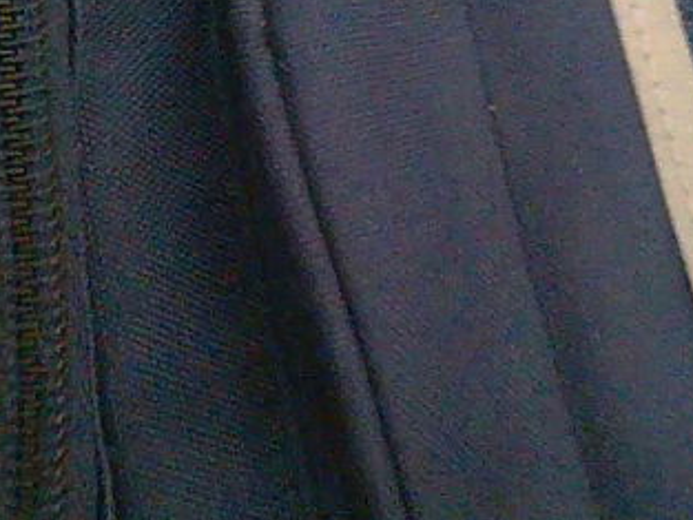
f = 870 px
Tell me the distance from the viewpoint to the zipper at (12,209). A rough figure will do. roughly 0.08 meters
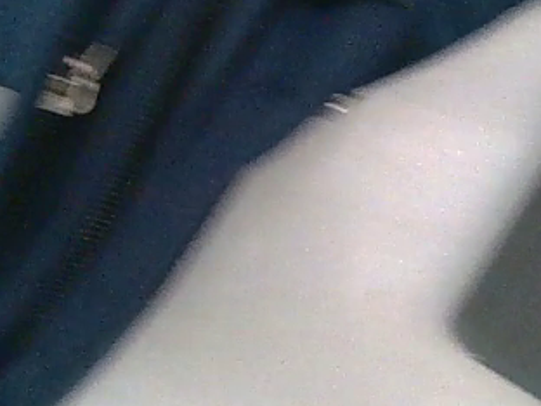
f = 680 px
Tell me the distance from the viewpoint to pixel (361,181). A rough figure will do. roughly 0.19 meters
